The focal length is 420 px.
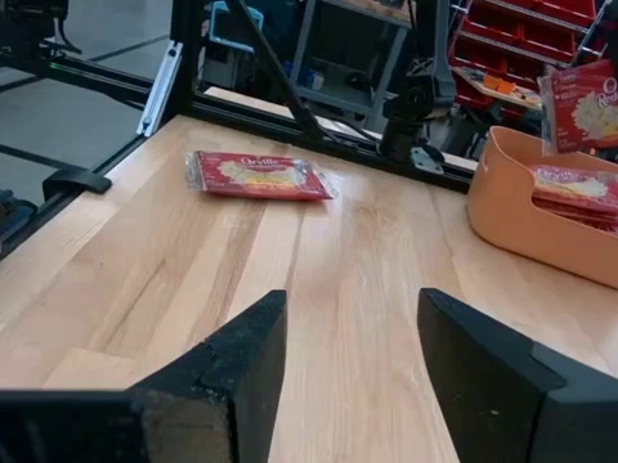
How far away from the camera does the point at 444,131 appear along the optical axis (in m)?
3.126

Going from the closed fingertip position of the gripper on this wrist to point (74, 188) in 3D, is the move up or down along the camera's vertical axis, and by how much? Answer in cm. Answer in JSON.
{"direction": "up", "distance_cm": 6.3}

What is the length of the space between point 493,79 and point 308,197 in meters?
3.079

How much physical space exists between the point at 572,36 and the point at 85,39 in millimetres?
3961

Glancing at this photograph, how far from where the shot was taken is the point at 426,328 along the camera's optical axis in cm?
9.9

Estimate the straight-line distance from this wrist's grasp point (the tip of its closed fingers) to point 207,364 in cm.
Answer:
5.1

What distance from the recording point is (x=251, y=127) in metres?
0.655

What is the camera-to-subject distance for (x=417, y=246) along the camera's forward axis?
50.4cm

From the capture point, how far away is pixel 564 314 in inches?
18.17

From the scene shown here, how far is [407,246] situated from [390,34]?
8.767 ft

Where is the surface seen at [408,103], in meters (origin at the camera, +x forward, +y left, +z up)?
(0.625, -0.150, 0.192)

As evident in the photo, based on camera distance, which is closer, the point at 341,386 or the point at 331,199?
the point at 341,386

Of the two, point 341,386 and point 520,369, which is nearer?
point 520,369

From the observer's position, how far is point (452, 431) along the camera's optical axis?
3.38 inches

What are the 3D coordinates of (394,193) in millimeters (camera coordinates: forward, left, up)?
(613, -126, 56)

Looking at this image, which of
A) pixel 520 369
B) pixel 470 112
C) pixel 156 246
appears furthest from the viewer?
pixel 470 112

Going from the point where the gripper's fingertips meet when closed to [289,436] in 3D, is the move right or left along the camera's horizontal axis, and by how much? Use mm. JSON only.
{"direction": "left", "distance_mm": 24}

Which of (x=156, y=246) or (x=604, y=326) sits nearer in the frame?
(x=156, y=246)

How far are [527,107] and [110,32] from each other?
3095mm

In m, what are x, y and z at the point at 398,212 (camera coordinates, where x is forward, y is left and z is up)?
(0.566, -0.121, 0.025)

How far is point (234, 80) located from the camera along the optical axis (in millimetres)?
2650

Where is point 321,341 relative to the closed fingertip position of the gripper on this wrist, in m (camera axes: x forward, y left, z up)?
(0.230, 0.001, -0.071)

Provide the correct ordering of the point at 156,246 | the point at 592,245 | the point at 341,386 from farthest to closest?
the point at 592,245 > the point at 156,246 > the point at 341,386

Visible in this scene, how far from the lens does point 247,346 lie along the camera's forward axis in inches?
2.82

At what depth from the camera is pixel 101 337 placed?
0.946ft

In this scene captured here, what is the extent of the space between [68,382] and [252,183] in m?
0.295

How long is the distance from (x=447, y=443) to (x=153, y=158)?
437mm
